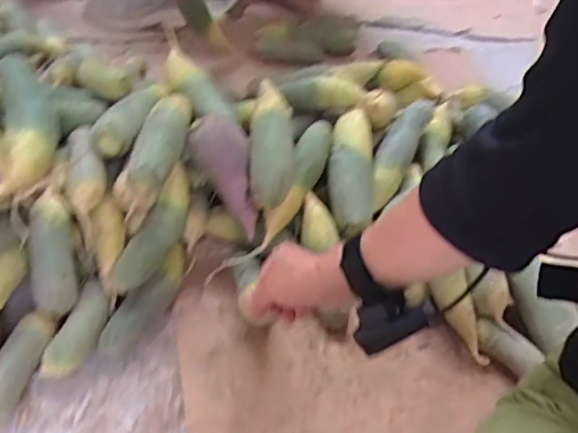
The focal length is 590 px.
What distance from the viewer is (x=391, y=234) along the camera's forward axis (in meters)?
0.500

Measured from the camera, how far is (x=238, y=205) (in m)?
0.886

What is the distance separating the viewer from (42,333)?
28.81 inches

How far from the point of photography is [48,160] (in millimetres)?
779

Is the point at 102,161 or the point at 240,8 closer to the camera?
the point at 102,161

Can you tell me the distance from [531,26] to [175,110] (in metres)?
1.146

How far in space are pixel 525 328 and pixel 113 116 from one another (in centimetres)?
62.0

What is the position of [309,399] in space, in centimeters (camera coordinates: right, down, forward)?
(2.5, 22.3, 71.8)

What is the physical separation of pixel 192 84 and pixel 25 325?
41.8 centimetres

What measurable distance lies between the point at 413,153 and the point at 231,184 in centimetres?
29.2

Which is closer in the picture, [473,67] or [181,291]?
[181,291]

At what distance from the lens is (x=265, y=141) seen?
2.623 ft

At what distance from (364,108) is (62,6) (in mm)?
788

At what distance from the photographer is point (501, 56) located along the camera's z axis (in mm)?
1415

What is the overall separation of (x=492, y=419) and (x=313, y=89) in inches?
25.26

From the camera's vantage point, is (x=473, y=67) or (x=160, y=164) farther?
(x=473, y=67)

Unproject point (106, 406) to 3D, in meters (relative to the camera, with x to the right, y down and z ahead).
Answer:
(-0.218, 0.228, 0.706)

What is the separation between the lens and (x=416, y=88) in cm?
114.3

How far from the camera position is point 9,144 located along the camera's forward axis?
2.332 feet

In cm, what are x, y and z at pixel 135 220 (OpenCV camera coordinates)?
(-20.8, 0.6, 80.0)

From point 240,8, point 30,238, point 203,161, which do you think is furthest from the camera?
point 240,8

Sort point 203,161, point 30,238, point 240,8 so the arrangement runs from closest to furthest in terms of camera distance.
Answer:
point 30,238 → point 203,161 → point 240,8

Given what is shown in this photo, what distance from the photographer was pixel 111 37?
1.291 metres
